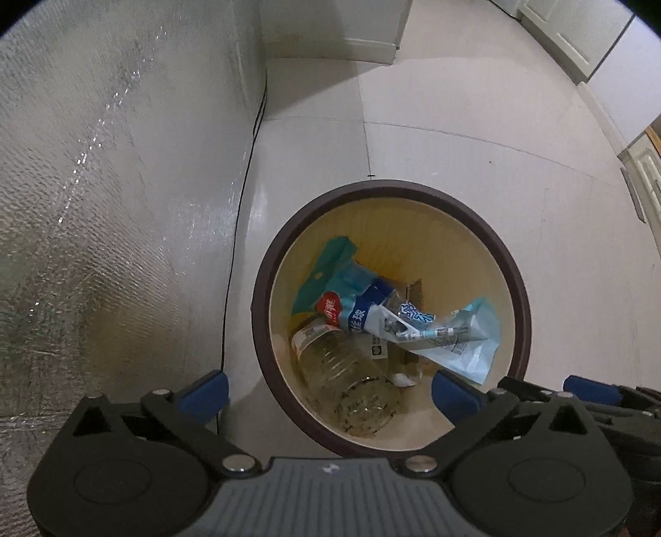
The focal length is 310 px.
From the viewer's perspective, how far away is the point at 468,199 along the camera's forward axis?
58.3 cm

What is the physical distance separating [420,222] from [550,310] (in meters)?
0.458

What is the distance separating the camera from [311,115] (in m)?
0.607

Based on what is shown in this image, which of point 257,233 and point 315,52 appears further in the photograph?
point 315,52

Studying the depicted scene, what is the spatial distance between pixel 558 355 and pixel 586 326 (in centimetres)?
13.1

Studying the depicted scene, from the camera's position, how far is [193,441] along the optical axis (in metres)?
0.068

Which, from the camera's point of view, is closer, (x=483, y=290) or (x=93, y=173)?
(x=93, y=173)

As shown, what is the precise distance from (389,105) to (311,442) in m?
0.751

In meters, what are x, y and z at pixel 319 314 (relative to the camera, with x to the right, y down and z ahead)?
(-0.011, 0.014, 0.341)

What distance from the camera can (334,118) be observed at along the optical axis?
0.610m

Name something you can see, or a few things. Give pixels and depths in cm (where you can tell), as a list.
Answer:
- teal packet (326,265): 33.1 cm
- light blue bag (467,343): 29.3 cm
- clear plastic bottle (352,372)
- black cable (238,215)

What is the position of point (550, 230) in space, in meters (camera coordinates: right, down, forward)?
(0.529, -0.171, 0.589)

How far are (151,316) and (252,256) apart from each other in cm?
28.7

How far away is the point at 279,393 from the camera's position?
0.214 metres

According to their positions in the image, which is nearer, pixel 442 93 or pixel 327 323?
pixel 327 323

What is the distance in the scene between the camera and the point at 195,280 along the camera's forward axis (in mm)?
344

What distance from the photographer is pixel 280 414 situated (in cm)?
44.9

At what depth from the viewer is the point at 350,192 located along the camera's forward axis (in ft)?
0.818
